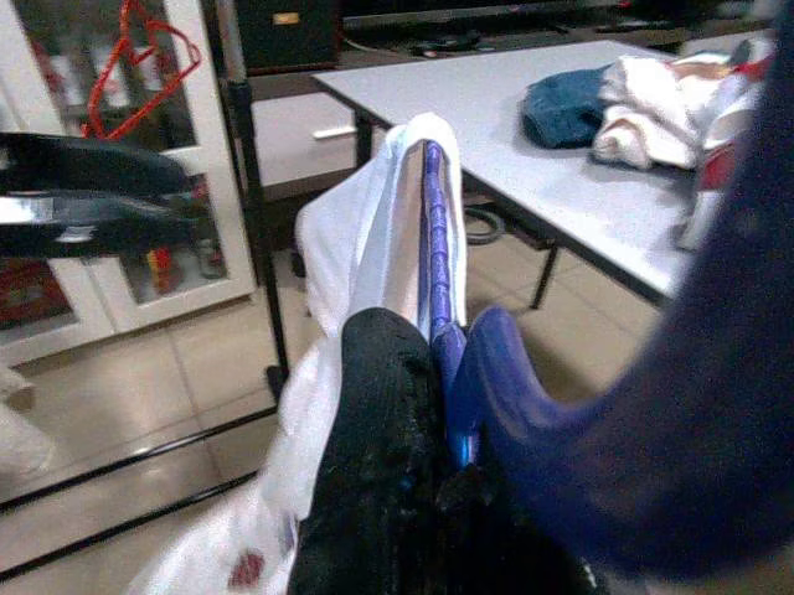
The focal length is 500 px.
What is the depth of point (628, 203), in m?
0.483
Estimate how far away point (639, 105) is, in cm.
53.9
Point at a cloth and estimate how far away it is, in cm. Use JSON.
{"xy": [561, 105], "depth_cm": 57.3}
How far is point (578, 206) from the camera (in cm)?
47.8
